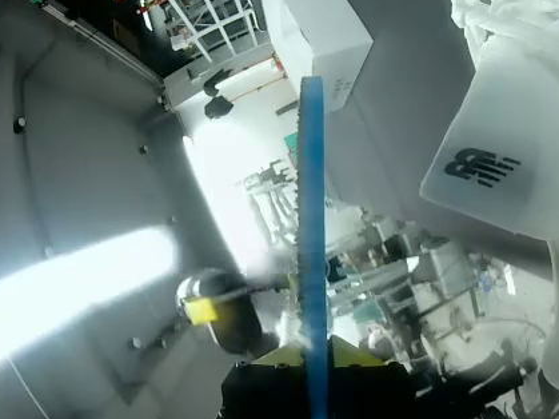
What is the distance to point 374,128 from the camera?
57.8cm

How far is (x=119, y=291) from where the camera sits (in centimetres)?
242.3

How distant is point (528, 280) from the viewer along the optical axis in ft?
3.398

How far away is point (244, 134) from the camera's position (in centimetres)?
474.9

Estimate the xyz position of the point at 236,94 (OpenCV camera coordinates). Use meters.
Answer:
(-0.811, -2.057, 4.726)

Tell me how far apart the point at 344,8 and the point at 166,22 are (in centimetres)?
438.4

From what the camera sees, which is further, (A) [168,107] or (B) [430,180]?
(A) [168,107]

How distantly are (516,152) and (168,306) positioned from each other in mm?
3637

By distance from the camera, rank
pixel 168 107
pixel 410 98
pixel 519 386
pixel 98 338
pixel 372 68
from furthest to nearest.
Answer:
1. pixel 168 107
2. pixel 98 338
3. pixel 519 386
4. pixel 372 68
5. pixel 410 98

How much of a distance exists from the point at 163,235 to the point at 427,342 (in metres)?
3.634

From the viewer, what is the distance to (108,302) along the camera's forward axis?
7.172 ft

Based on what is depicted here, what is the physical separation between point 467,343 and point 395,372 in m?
3.232

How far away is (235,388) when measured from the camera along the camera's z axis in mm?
67

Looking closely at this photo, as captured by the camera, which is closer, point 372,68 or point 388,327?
point 372,68

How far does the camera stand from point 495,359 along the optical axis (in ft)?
4.722

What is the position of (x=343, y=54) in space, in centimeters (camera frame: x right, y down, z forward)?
(9.3, -25.3, 39.7)

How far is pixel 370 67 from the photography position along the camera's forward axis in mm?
437

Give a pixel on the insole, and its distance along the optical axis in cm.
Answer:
(312, 243), 8.0 cm
